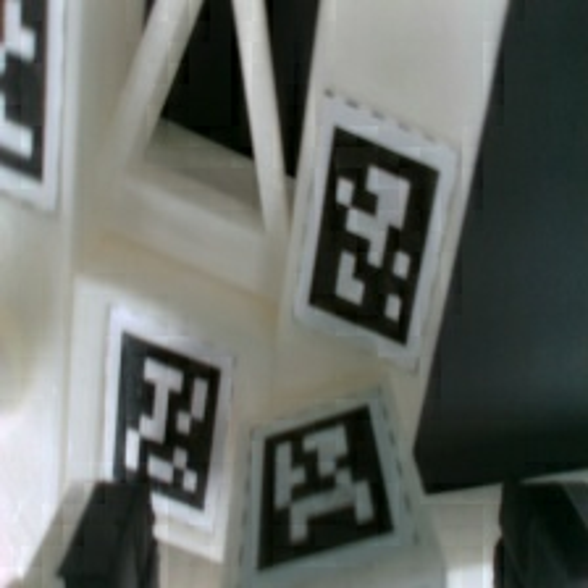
- What's the distance from my viewpoint to the surface at (30, 426)?
- ~3.5in
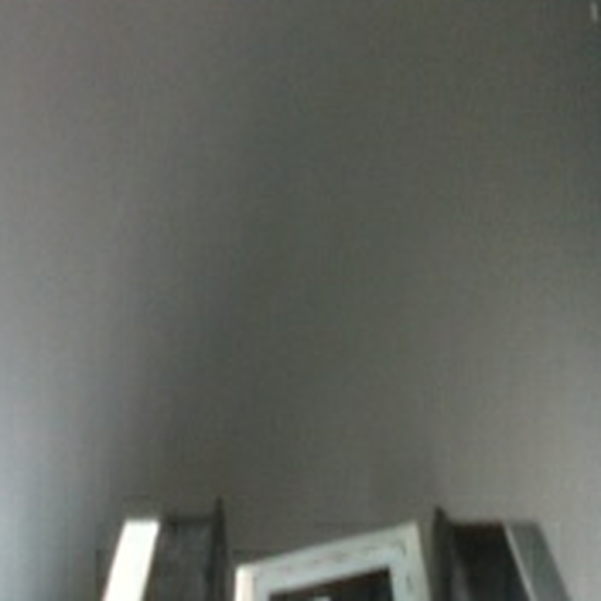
- What's the distance from my viewpoint to the surface at (592, 472)?
- ~8.3in
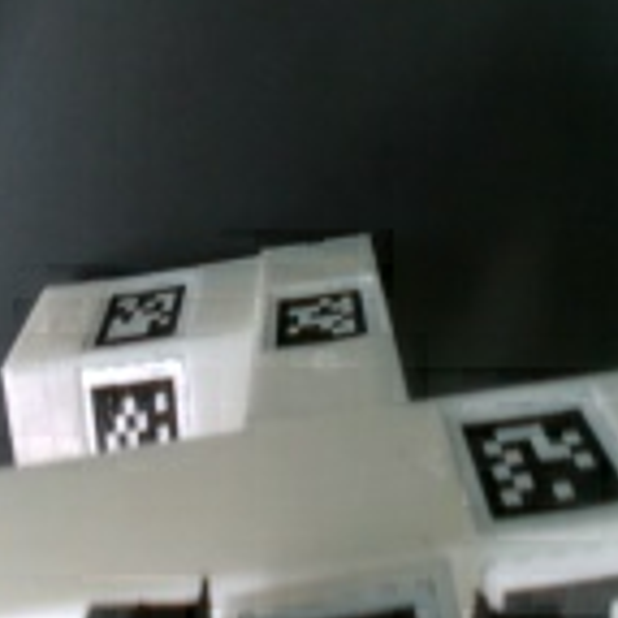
- What's the distance from my viewpoint to the surface at (503, 36)?
- ~6.9in
